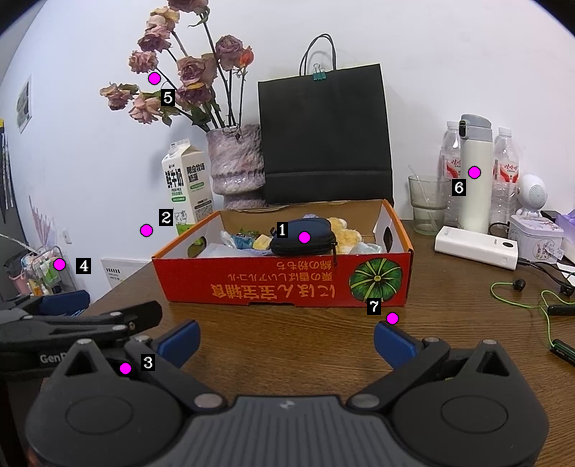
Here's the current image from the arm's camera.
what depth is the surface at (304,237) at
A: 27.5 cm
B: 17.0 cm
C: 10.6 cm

A

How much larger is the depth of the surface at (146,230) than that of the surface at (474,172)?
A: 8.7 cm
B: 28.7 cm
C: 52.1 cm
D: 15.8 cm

C

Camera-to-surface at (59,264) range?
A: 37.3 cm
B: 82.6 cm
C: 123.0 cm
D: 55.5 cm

C

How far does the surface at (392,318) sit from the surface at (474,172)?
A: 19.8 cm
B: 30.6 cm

B

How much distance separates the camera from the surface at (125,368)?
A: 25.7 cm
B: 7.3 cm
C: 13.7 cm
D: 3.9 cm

B

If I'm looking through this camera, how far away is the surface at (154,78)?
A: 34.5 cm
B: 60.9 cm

B

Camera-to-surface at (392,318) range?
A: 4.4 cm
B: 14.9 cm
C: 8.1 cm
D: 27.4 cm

D

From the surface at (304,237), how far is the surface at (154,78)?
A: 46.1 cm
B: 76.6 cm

B

